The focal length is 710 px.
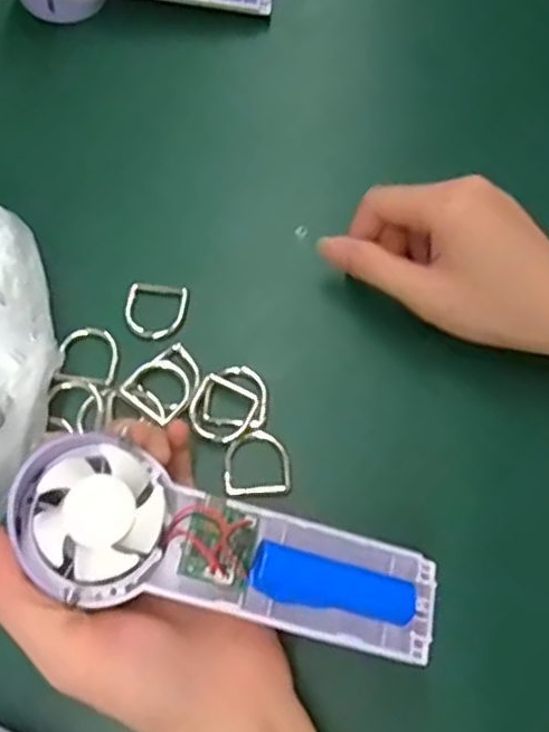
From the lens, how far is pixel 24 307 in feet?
1.119

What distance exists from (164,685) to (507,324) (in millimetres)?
216

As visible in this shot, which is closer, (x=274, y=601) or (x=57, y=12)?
(x=274, y=601)

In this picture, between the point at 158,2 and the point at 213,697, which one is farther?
the point at 158,2

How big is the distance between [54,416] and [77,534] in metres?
0.114

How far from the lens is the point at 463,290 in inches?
13.49

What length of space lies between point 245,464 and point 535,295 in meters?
0.161

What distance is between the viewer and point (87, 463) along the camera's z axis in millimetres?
289

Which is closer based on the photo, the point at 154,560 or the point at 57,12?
the point at 154,560

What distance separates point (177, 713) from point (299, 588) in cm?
6.3

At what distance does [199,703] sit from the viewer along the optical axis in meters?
0.277

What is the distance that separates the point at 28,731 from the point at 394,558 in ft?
0.572

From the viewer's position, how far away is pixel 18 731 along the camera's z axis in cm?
32.0

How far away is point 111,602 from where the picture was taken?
0.901ft

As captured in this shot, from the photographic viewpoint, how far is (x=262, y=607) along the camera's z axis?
0.954 feet

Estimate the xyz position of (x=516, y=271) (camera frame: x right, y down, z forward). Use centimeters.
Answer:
(11.4, -4.5, 33.7)

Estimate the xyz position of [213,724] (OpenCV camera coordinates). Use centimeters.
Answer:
(-2.3, 13.1, 27.7)

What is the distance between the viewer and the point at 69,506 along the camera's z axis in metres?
0.268

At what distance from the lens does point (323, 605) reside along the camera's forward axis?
0.293 m

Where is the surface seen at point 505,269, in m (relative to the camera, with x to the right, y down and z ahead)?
(0.109, -0.046, 0.337)

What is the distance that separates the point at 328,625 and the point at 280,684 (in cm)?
3.0
